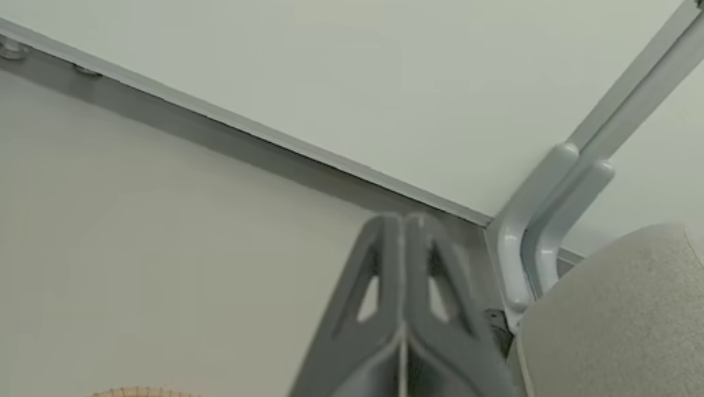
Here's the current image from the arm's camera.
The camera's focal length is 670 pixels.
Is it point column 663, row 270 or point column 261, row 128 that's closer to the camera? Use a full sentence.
Of point column 261, row 128 and point column 663, row 270, the one nearer the lens is point column 663, row 270.

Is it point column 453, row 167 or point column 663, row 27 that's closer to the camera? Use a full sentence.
Of point column 663, row 27 and point column 453, row 167, the one nearer the lens is point column 663, row 27.

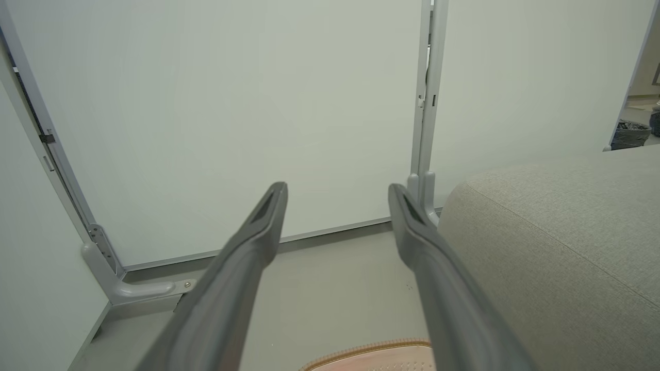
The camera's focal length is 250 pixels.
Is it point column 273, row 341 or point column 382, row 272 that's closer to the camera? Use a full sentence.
Of point column 382, row 272 and point column 273, row 341, the one nearer the lens is point column 273, row 341.

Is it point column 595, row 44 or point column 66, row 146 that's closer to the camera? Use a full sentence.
Of point column 66, row 146 and point column 595, row 44, the one nearer the lens is point column 66, row 146.

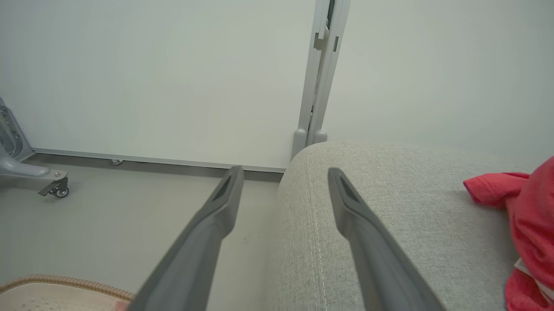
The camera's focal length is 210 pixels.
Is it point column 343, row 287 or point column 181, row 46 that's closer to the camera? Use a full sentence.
Of point column 181, row 46 and point column 343, row 287, the one nearer the lens is point column 343, row 287.

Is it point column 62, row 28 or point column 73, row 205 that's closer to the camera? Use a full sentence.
Of point column 73, row 205 and point column 62, row 28, the one nearer the lens is point column 62, row 28.

